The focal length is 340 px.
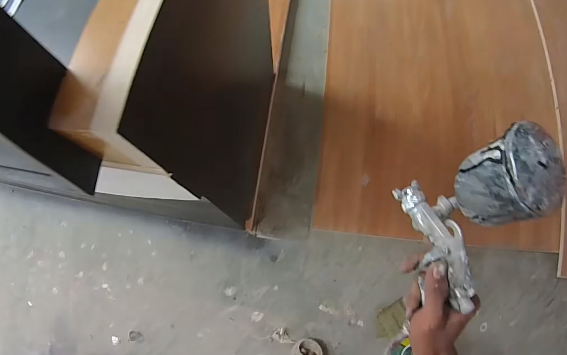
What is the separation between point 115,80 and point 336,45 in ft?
3.91

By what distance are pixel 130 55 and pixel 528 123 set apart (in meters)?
0.33

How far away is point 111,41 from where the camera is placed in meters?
0.26

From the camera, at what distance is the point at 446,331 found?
11.90 inches

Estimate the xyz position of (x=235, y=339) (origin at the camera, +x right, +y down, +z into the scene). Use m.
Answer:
(-0.158, 0.543, 1.053)

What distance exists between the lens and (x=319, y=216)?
3.795ft

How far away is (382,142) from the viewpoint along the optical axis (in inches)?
46.54

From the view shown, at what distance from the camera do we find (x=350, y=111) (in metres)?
1.22

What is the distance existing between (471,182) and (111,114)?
0.31 m

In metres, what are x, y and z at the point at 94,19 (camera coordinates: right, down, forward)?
(-0.179, -0.155, 0.269)

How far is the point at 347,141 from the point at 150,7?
99.1 centimetres

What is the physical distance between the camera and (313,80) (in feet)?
4.21

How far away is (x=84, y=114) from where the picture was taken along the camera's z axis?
245 millimetres

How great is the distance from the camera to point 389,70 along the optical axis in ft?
4.10

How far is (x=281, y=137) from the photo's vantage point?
1227 millimetres

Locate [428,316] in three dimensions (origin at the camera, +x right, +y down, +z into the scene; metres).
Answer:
(0.144, 0.134, 0.296)

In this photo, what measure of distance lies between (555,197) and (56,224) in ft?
4.77
